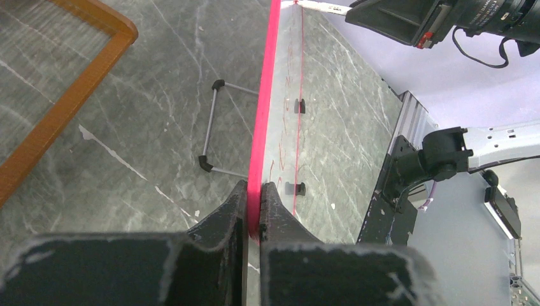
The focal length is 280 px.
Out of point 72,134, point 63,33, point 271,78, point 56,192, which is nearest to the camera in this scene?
point 271,78

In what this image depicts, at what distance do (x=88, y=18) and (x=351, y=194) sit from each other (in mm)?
503

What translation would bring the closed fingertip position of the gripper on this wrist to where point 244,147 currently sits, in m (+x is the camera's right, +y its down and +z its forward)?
(-0.033, -0.029, 0.279)

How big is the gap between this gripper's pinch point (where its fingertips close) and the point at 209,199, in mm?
239

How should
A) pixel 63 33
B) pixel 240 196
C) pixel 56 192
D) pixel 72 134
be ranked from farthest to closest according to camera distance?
pixel 63 33 → pixel 72 134 → pixel 56 192 → pixel 240 196

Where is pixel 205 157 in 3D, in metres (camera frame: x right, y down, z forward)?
(-0.089, 0.004, 0.384)

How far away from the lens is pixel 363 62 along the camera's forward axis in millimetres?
716

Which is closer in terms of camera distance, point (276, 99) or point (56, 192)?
point (276, 99)

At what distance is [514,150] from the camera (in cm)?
44.6

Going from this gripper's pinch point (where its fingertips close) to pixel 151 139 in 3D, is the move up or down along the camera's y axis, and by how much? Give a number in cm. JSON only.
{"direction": "up", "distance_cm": 3.8}

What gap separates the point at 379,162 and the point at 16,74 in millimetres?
615

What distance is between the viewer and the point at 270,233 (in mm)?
80

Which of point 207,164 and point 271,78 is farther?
point 207,164

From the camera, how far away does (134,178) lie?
33.3cm

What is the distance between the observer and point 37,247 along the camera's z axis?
0.034 metres

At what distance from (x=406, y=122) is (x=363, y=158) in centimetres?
23.2

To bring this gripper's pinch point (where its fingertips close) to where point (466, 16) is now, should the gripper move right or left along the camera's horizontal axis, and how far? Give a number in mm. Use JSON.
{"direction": "right", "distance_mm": 202}

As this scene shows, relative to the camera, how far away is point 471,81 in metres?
0.690

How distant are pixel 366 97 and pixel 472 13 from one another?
40.0 centimetres

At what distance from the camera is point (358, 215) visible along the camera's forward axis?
515 mm

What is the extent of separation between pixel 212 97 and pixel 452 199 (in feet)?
2.189

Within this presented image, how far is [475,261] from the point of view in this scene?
0.668 m

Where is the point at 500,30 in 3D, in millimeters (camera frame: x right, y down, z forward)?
(236, -126, 277)

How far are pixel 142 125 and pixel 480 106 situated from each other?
2.679 ft

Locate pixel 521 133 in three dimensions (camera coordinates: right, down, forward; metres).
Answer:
(0.414, -0.035, 0.445)

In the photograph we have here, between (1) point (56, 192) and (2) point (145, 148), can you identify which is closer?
(1) point (56, 192)

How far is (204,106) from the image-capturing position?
16.40 inches
